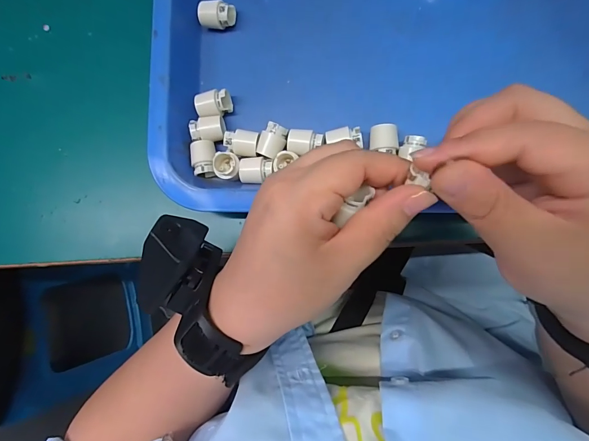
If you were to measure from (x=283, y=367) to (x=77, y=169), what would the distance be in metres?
0.51

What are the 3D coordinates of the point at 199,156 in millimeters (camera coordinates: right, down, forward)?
(-79, -53, 281)

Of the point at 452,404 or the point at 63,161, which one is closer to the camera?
the point at 452,404

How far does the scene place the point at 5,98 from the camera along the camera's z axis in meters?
0.46

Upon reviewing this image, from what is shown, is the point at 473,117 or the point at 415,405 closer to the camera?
the point at 473,117

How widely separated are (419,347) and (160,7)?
0.33 m

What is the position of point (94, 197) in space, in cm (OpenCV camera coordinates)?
(-34.4, -3.9, 58.2)

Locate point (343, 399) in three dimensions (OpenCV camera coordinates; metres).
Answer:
(0.030, 0.111, 0.218)

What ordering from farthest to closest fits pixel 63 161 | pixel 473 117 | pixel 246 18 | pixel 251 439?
pixel 63 161 > pixel 246 18 > pixel 251 439 > pixel 473 117

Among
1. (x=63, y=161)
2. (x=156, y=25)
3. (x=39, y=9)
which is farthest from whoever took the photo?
(x=63, y=161)

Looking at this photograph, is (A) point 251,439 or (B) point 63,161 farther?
(B) point 63,161

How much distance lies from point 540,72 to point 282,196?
259mm

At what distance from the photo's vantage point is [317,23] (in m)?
0.29

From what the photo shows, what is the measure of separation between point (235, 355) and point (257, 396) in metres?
0.05

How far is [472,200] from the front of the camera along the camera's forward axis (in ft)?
0.48

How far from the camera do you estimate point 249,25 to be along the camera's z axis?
293 millimetres

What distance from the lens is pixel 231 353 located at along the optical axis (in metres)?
0.18

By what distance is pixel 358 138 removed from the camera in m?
0.26

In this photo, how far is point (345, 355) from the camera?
0.29 m

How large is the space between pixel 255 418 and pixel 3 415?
0.60m

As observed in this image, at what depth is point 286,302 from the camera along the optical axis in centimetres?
16.1

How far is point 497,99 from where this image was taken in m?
0.15

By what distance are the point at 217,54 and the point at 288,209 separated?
21.1 centimetres
